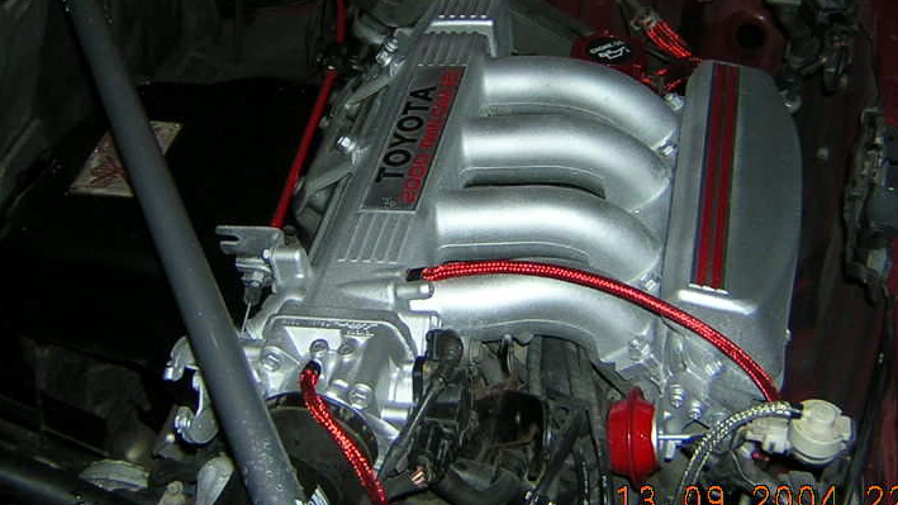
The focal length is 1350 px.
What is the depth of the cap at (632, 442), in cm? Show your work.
Opposite edges: (633, 391), (638, 482)
Actual size ~ 6.5 cm
Size in pixels = sqrt((638 - 633)**2 + (482 - 391)**2) = 91 px
Distance from the camera = focal length * actual size / size in pixels = 1350 * 6.5 / 91 = 96.4 cm
